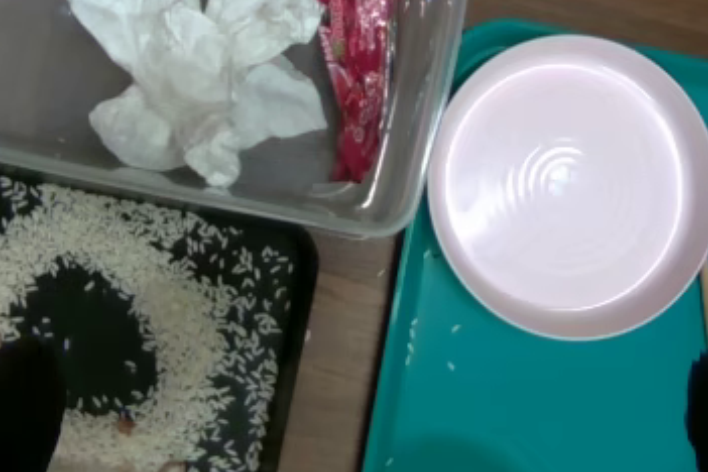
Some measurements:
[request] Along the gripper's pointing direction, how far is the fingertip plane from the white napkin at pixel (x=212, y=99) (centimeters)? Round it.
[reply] 26 centimeters
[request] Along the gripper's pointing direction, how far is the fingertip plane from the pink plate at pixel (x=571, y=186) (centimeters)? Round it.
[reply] 29 centimeters
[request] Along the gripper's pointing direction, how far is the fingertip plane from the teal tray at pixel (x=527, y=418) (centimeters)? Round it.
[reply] 22 centimeters
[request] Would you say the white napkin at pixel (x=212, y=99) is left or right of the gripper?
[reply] Left
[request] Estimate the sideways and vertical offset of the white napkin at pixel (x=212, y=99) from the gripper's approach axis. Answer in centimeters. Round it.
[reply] Left: 9 centimeters and down: 6 centimeters
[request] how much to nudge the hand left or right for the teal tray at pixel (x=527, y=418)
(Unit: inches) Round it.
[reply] Right: 4 inches
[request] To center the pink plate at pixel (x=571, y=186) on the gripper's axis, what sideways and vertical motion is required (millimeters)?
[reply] Right: 123 millimeters and down: 137 millimeters
